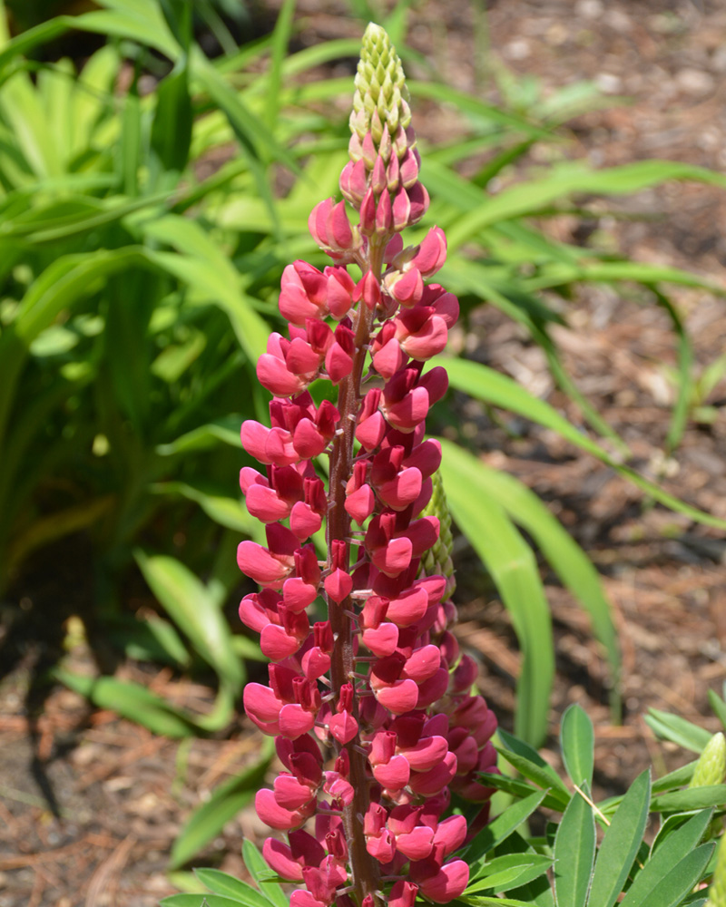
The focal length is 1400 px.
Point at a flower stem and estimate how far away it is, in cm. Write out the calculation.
Pixel: (344, 609)
Opposite edges: (358, 900), (371, 247)
Size in pixels = √((371 − 358)² + (900 − 247)²) = 653 px
Real size ≈ 23.0 cm
Depth = focal length × real size / size in pixels = 1400 × 23.0 / 653 = 49.3 cm
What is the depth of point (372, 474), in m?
0.478
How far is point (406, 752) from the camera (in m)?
0.488
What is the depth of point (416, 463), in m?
0.481
